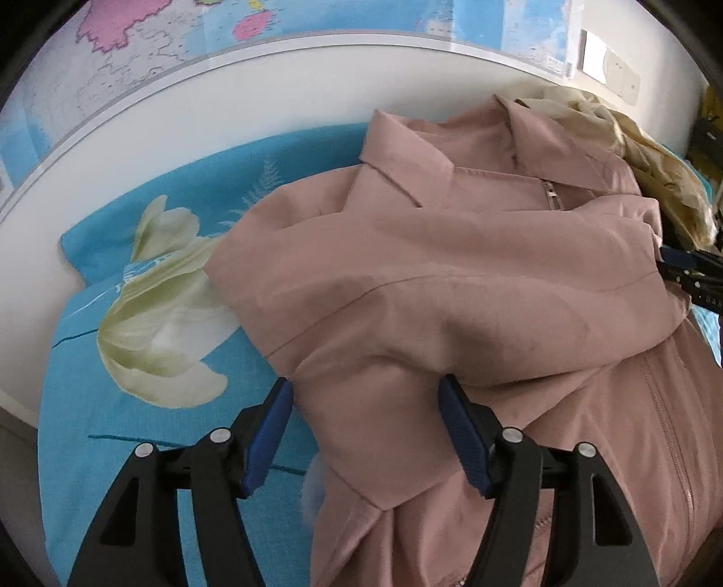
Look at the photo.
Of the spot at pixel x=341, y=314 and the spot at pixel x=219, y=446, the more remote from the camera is the spot at pixel x=341, y=314.
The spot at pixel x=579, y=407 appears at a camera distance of 99 millimetres.
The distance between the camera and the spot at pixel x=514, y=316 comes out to 96 millimetres.
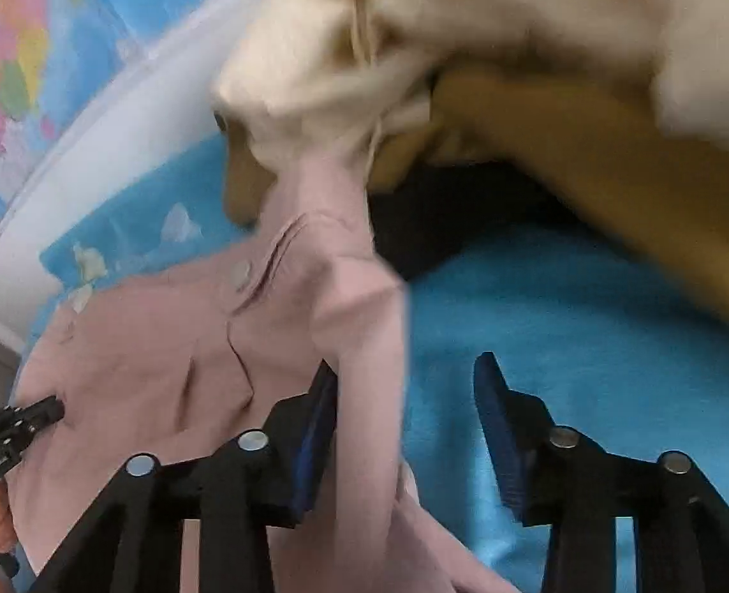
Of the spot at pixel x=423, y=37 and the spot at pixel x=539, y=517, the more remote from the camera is the spot at pixel x=423, y=37.
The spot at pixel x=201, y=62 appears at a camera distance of 302 millimetres.
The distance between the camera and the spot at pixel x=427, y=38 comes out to 139 millimetres.
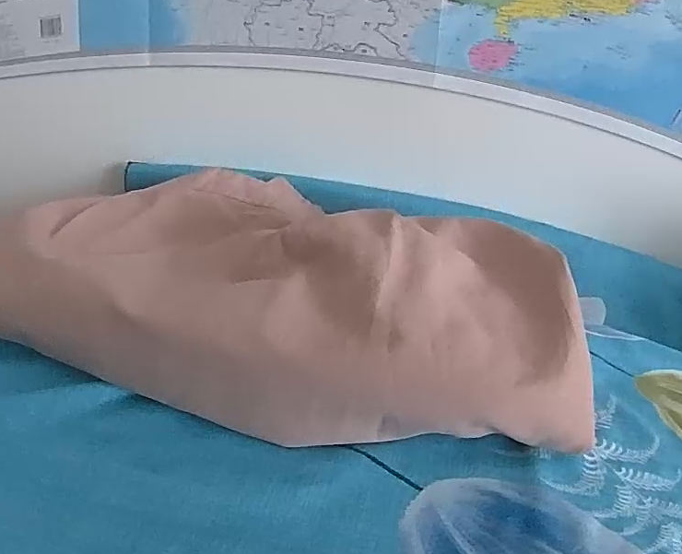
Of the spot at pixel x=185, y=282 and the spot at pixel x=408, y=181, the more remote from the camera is the spot at pixel x=408, y=181.
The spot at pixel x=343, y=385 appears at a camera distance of 246 millimetres.
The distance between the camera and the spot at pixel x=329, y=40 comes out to 409 millimetres.
